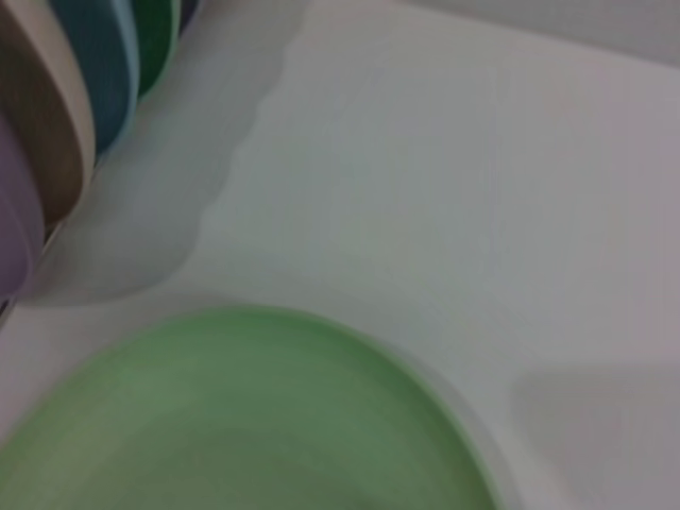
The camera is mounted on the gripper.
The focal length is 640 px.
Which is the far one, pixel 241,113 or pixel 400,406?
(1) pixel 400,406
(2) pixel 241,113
2

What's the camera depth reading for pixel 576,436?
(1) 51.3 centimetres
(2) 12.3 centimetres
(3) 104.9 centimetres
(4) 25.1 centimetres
4

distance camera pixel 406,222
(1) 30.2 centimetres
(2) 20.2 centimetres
1

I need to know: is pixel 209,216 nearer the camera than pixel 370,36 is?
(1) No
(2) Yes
2

